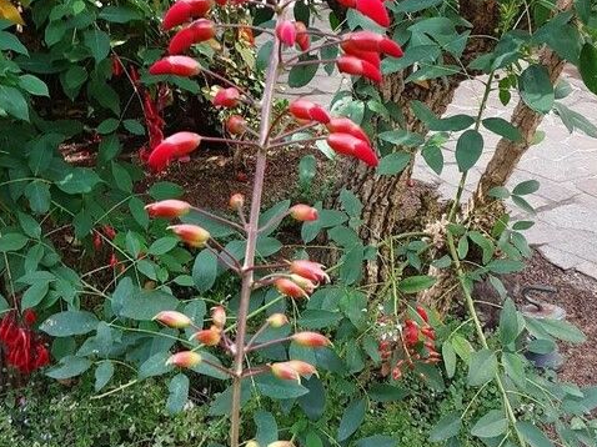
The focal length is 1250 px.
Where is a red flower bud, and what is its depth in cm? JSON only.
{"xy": [352, 147], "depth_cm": 59.6}
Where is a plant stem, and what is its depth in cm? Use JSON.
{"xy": [250, 244], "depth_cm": 61.3}
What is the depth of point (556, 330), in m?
0.995
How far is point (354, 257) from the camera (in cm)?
101.2
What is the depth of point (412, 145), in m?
1.029
